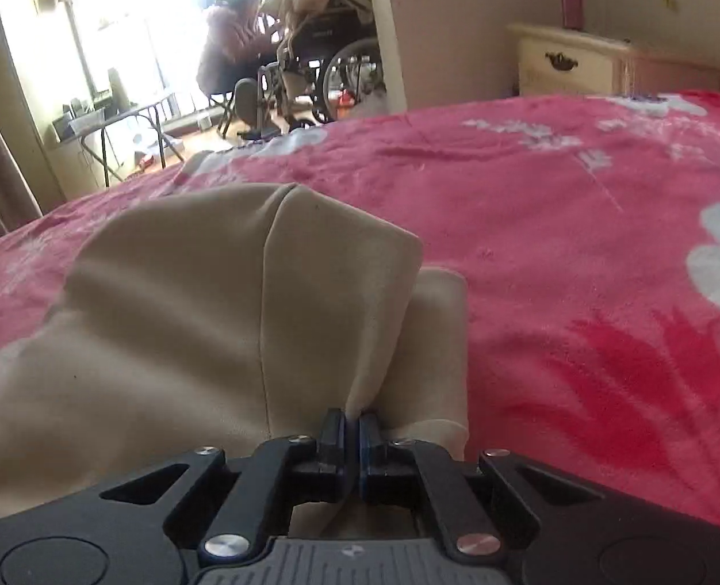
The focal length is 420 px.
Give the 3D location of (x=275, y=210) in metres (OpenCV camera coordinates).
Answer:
(-0.037, -0.036, 0.181)

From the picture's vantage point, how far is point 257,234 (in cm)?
17.8

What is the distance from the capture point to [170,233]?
0.634ft

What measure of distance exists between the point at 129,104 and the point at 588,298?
2.11 m

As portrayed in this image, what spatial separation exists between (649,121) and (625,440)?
48.7 cm

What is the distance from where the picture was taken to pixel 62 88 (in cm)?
163.6

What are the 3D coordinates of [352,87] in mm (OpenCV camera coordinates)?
(-33, -953, 1816)

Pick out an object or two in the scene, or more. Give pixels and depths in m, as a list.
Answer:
- beige soft-fabric garment (219, 327): 0.161 m

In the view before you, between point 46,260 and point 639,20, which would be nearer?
point 46,260

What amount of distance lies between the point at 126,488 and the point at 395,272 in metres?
0.12

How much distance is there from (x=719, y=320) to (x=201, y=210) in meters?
0.29

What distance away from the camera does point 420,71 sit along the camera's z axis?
1334 millimetres

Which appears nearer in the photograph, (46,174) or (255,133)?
(46,174)

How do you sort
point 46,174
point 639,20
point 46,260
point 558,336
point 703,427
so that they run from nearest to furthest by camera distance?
point 703,427
point 558,336
point 46,260
point 639,20
point 46,174

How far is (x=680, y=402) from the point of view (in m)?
0.15

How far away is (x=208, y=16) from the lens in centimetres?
209.4

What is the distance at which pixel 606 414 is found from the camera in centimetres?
15.9

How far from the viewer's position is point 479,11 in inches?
46.22
